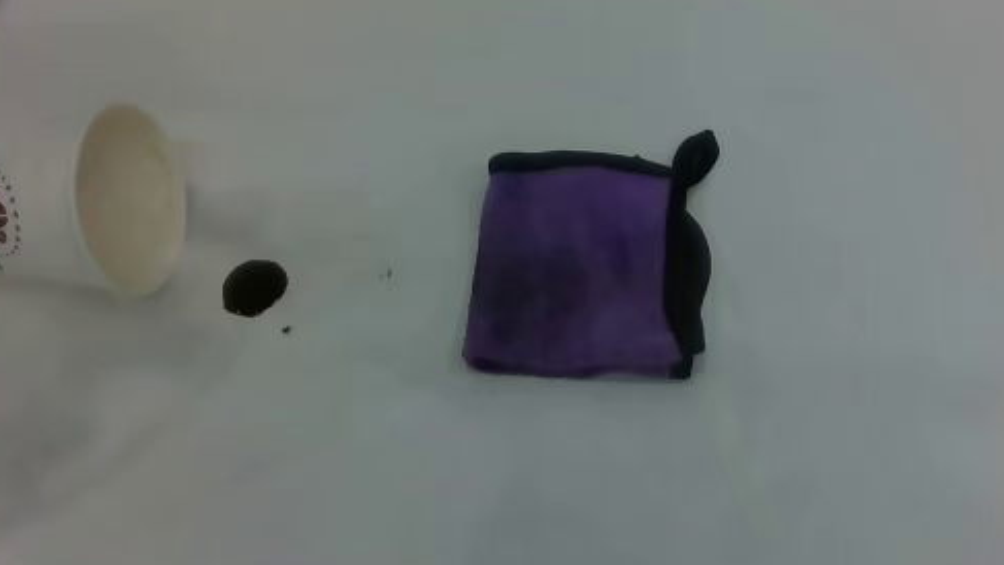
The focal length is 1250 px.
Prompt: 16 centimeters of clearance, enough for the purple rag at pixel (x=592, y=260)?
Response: Yes.

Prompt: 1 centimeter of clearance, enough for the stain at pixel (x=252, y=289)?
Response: No.

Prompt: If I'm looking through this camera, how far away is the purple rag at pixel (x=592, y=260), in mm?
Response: 588

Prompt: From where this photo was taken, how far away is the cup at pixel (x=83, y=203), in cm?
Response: 58.3

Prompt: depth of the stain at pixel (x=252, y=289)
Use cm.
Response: 61.0

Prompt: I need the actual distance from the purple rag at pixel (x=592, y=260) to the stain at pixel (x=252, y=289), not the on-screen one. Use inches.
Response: 6.5

